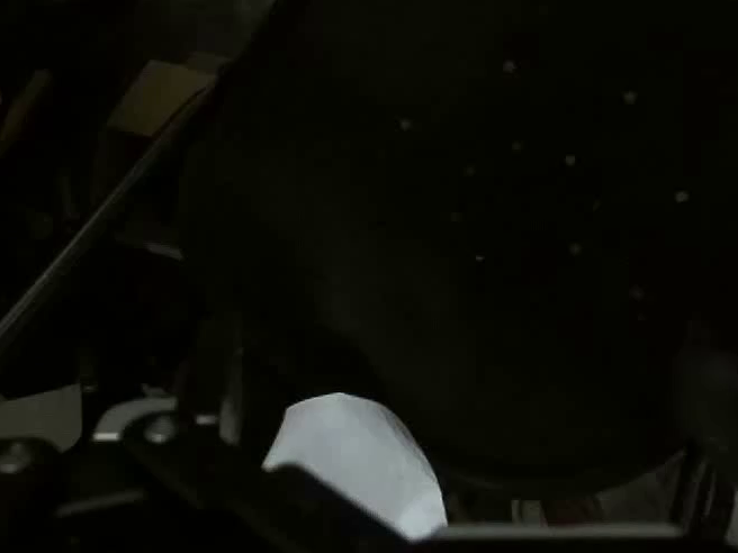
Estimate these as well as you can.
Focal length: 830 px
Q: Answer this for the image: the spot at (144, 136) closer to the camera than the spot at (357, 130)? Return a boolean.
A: False
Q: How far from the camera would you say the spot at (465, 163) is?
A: About 530mm
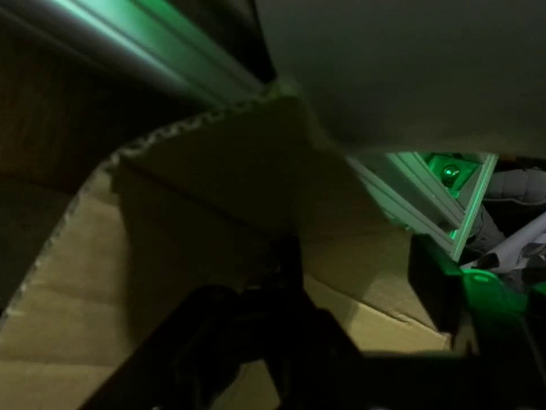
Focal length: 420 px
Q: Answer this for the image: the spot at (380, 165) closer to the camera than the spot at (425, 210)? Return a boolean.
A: True
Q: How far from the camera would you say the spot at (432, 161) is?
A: About 296mm
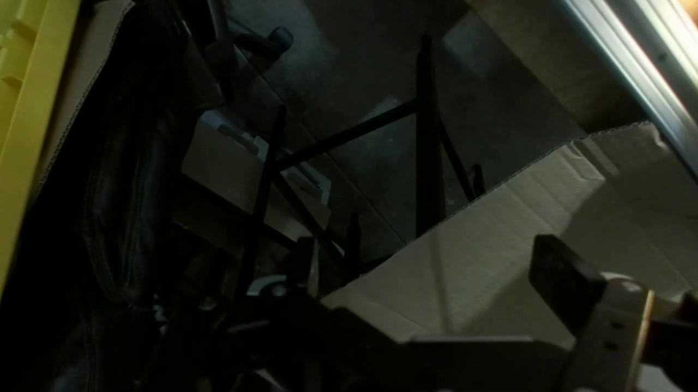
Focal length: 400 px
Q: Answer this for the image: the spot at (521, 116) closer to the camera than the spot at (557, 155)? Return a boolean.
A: False
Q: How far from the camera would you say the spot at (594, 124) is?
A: About 278mm
